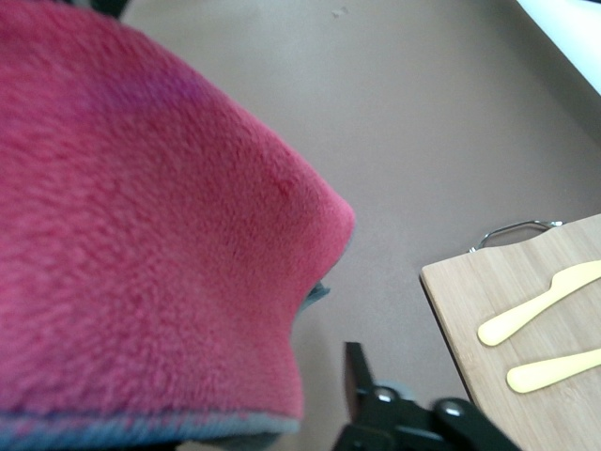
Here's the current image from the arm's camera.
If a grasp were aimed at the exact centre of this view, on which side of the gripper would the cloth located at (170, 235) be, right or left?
Left.
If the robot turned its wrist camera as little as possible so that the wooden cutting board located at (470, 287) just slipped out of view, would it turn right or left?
Left.
